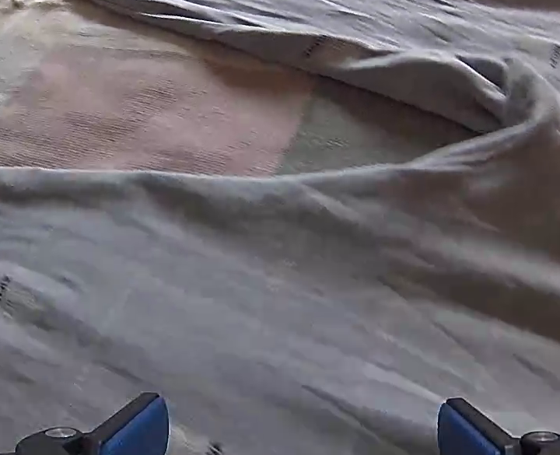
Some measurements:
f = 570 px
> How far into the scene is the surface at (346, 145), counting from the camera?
Its depth is about 25.0 centimetres.
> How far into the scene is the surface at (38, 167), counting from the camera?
Its depth is about 26.7 centimetres.
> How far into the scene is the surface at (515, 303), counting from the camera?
Its depth is about 19.5 centimetres.
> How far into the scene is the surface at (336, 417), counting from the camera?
Its depth is about 18.5 centimetres.
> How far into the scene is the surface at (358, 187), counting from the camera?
Its depth is about 22.5 centimetres.
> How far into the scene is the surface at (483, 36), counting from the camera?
Its depth is about 28.0 centimetres.
